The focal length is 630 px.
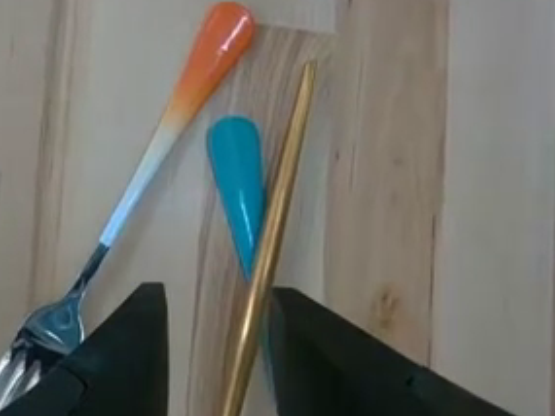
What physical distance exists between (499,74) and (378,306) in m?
0.098

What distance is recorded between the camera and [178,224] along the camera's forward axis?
8.40 inches

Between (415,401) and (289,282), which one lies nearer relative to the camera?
(415,401)

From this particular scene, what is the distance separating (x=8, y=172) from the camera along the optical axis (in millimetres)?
199

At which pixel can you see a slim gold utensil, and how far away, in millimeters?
(275, 216), 219 millimeters

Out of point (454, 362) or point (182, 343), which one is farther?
point (454, 362)

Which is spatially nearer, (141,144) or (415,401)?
(415,401)

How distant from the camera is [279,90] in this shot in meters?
0.227

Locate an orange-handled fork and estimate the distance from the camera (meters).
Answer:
(203, 65), 0.218 meters

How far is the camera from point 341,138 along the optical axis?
232 millimetres

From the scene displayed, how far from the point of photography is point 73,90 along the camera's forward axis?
20.6 cm

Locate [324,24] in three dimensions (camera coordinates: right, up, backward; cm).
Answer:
(1.6, 6.6, -23.3)

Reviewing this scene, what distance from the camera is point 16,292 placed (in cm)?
19.7

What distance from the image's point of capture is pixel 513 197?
249 millimetres

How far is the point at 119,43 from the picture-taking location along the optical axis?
0.696ft

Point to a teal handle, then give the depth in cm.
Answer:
(236, 185), 21.7 cm

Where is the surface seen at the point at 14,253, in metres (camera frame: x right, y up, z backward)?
(-0.087, -0.015, -0.197)

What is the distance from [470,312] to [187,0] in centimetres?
15.0

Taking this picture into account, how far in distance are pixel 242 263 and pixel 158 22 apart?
0.292 ft

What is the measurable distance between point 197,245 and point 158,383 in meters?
0.134
